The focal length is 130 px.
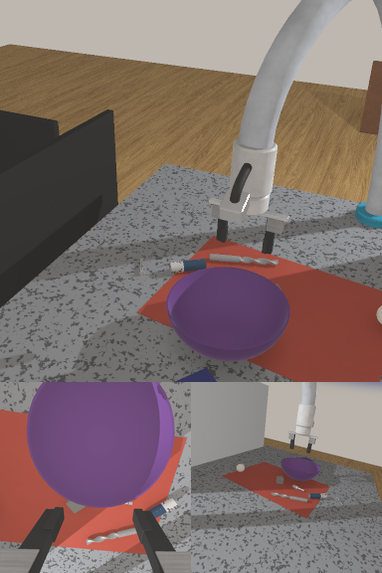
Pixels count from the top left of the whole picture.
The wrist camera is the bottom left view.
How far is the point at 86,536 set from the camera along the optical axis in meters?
0.30

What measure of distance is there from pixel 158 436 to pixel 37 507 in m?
0.27

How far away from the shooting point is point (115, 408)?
205mm

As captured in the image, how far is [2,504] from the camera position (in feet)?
0.92

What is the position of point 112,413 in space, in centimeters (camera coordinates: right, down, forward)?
(2.8, -10.9, 21.1)

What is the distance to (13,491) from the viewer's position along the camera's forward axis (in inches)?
10.63

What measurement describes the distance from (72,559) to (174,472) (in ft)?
1.06

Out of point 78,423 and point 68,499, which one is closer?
point 68,499

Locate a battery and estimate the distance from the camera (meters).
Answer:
[163,507], 0.253 meters

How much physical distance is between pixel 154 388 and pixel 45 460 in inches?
6.97

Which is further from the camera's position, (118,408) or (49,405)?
(118,408)

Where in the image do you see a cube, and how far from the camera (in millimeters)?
(74,506), 247 millimeters

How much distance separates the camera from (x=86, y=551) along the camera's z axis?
31.9 cm

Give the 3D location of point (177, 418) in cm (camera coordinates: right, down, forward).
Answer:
(14.6, -10.5, 21.7)

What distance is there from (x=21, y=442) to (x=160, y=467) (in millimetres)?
244

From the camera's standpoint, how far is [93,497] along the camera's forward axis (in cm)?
21.3

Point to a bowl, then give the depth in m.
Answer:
(100, 436), 0.226 m

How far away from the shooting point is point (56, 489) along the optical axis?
0.19 m

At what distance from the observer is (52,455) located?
0.683 feet
